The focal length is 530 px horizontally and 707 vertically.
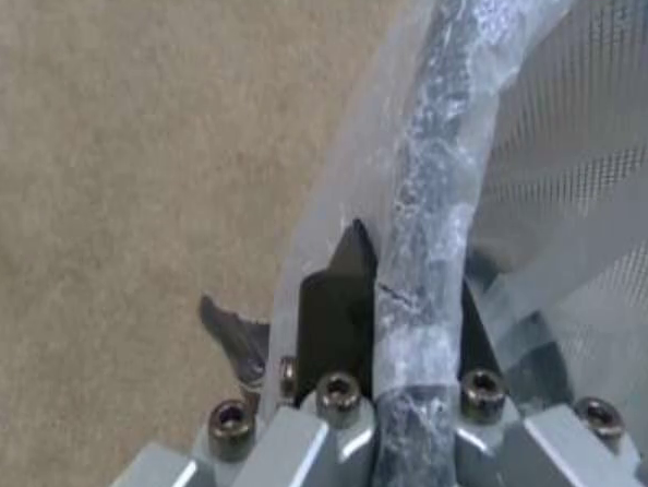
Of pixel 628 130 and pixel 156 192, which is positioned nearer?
pixel 628 130

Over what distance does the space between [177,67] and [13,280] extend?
0.205 metres

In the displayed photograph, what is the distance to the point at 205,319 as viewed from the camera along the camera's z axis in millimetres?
436

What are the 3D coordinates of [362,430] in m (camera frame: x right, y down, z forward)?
(0.007, 0.026, 0.097)

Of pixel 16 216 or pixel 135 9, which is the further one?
pixel 135 9

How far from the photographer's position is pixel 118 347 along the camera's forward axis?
420 millimetres

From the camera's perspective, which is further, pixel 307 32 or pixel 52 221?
pixel 307 32

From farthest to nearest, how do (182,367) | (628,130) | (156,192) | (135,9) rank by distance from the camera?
1. (135,9)
2. (156,192)
3. (182,367)
4. (628,130)

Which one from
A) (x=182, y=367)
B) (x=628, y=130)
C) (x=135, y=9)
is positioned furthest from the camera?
(x=135, y=9)

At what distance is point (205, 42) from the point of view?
0.530 metres

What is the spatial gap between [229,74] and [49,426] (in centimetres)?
28.2

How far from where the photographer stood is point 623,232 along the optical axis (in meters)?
0.227

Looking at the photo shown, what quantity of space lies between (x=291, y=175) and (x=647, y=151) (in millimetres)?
322

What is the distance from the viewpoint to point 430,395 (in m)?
0.097

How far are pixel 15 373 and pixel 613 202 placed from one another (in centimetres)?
41.0

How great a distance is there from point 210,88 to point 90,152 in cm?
11.7

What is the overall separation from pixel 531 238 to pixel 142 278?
1.025ft

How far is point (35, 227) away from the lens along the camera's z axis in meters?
0.444

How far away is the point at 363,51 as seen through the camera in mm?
550

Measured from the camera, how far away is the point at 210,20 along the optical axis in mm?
540

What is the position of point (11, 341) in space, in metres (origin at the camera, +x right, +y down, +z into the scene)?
(-0.243, 0.057, 0.411)

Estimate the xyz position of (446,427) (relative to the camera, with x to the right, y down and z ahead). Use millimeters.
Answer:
(23, 25, 97)

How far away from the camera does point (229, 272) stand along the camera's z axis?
1.486 feet
